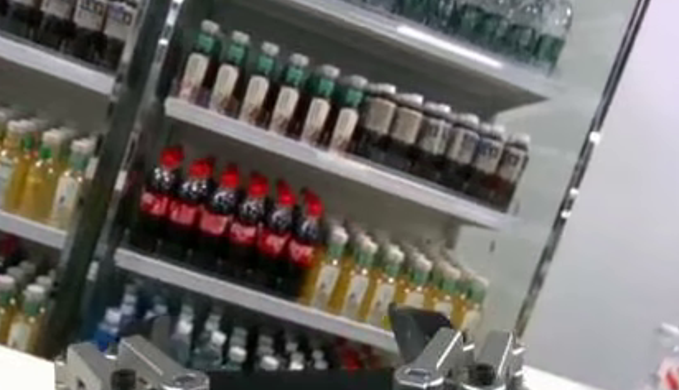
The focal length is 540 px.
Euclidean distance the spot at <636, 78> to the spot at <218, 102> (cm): 150.9
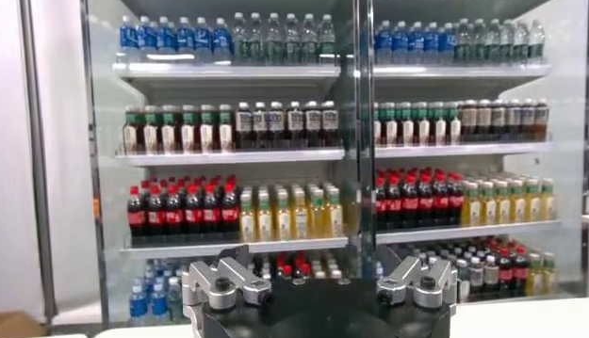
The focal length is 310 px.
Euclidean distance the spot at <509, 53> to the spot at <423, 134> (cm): 55.9
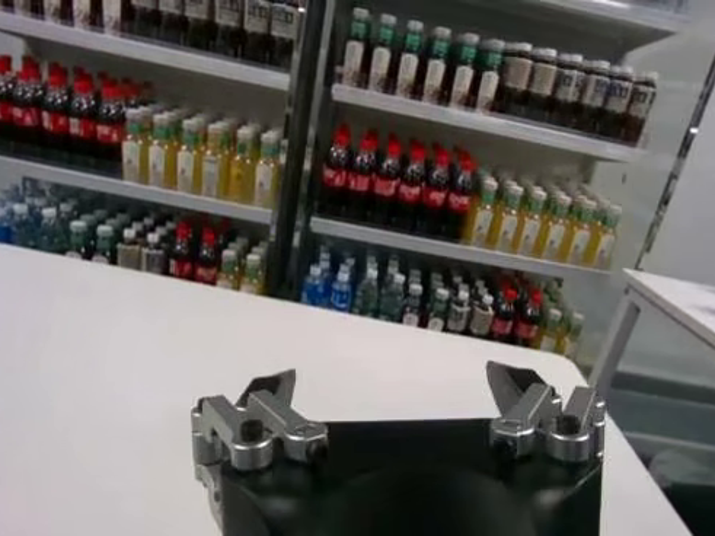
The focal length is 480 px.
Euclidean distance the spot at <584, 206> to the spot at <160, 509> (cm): 130.7
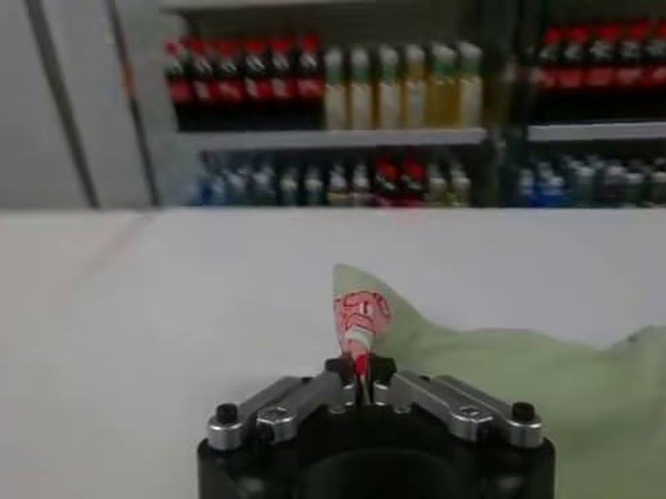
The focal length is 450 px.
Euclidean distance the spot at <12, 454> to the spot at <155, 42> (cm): 112.0
